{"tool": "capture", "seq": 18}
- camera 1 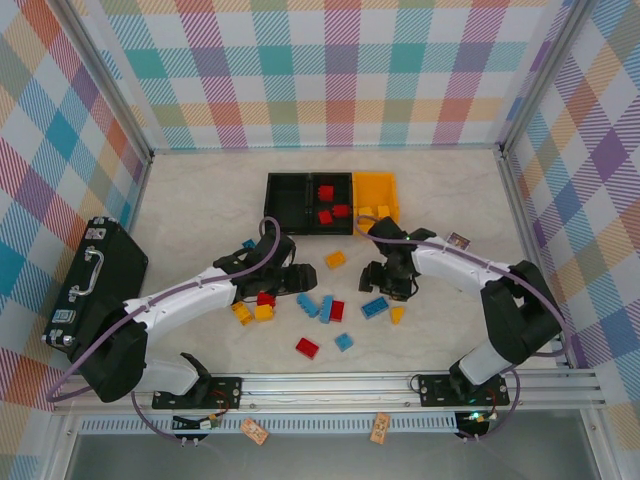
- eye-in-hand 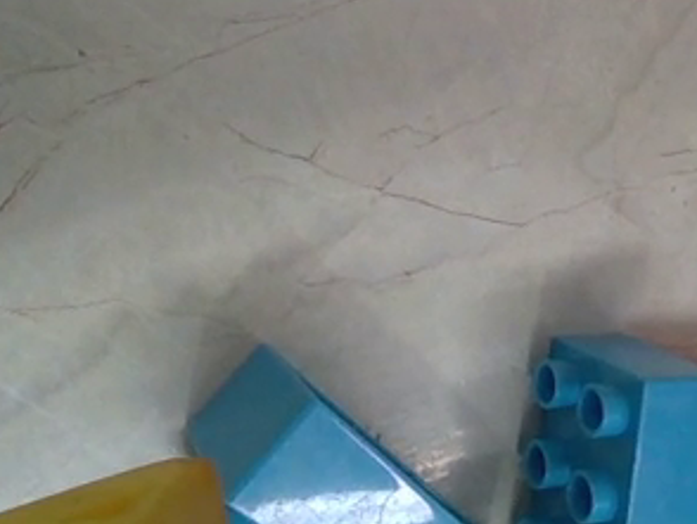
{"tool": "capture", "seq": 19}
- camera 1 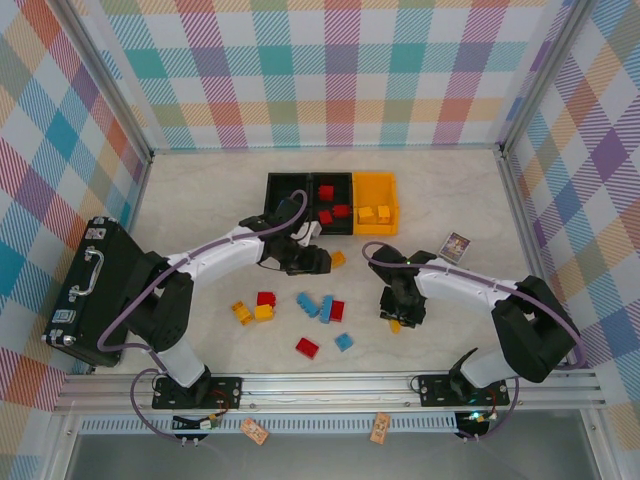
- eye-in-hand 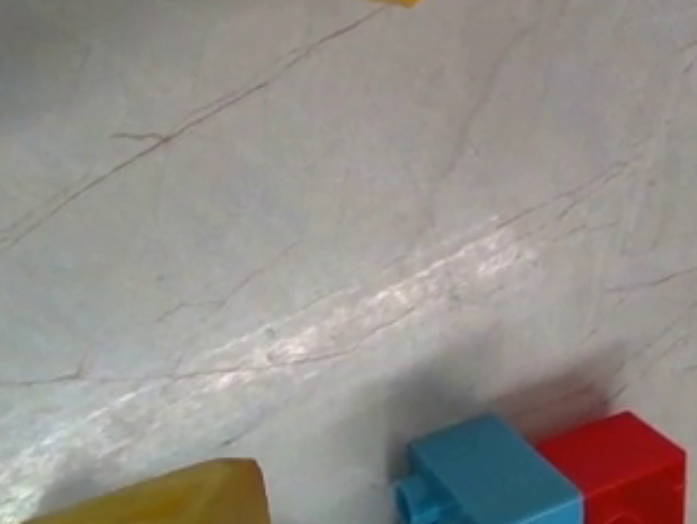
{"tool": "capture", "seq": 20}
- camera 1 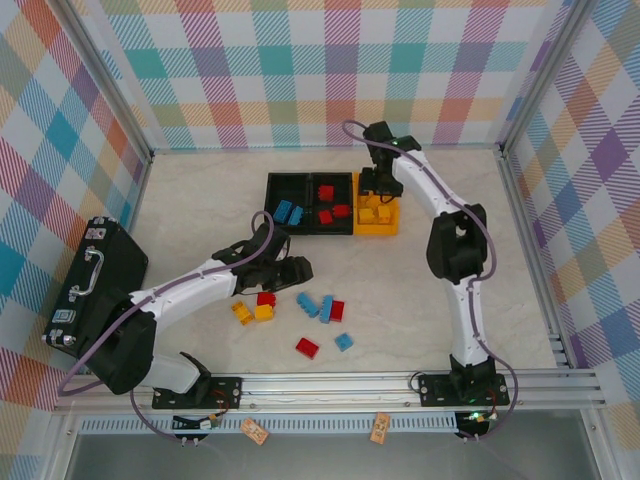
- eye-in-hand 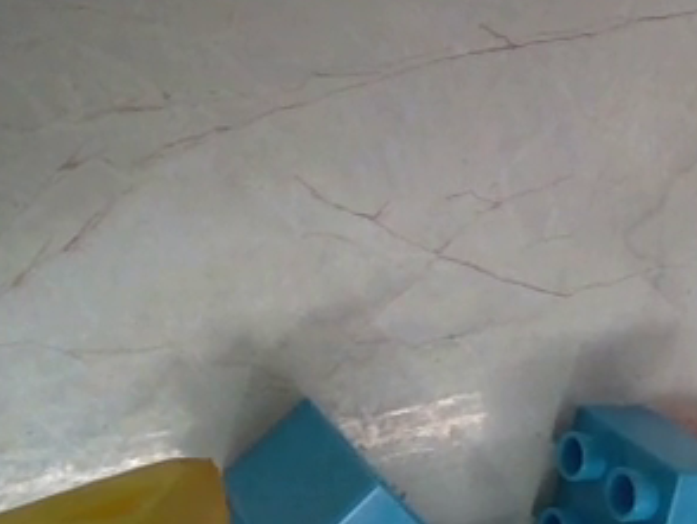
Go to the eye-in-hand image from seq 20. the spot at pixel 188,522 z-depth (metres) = 0.089
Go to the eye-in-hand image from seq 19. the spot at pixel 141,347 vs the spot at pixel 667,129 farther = spot at pixel 667,129
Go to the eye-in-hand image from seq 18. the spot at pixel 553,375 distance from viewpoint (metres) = 0.178
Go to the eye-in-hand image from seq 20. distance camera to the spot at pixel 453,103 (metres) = 0.162
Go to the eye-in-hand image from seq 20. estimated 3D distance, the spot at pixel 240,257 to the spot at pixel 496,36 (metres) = 0.059
